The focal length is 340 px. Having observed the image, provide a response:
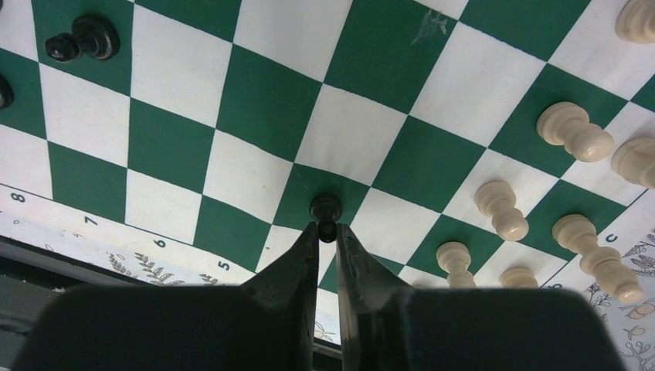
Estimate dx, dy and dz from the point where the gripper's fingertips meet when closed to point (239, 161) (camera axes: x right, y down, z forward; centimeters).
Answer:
(-4.0, -3.1, 0.2)

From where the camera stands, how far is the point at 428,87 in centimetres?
12.9

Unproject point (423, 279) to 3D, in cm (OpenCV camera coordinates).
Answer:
(5.1, 4.9, 18.3)

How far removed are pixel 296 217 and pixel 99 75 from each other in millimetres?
104

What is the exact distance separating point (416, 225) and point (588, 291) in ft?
0.350

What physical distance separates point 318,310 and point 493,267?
0.103 m

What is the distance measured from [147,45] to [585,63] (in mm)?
164

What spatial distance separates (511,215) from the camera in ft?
0.432

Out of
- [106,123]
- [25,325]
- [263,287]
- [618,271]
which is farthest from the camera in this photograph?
[106,123]

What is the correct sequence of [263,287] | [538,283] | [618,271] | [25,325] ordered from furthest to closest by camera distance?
[538,283]
[618,271]
[263,287]
[25,325]

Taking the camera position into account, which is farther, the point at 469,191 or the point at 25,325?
the point at 469,191

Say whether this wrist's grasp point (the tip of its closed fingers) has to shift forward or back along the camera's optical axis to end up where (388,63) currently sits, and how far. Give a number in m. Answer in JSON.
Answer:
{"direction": "back", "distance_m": 0.024}

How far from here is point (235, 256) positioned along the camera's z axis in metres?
0.184

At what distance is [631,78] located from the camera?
121 mm

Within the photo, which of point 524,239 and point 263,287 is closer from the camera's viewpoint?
point 263,287

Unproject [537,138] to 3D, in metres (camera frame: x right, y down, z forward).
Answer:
(0.085, -0.021, 0.136)

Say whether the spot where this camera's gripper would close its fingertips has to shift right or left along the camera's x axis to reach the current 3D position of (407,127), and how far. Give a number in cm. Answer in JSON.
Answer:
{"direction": "right", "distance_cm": 3.2}

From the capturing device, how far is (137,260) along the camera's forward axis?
0.195m

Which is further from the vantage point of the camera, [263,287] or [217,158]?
[217,158]

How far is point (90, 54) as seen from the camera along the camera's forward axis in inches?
4.69

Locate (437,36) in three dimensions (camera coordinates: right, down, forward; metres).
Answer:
(0.038, -0.055, 0.119)

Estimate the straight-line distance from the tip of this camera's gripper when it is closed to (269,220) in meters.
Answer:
0.035

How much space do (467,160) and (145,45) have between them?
0.138 m

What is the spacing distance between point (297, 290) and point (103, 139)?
0.130 meters

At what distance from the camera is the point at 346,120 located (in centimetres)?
13.8

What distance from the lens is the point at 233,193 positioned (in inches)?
6.35

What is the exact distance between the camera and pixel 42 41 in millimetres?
130
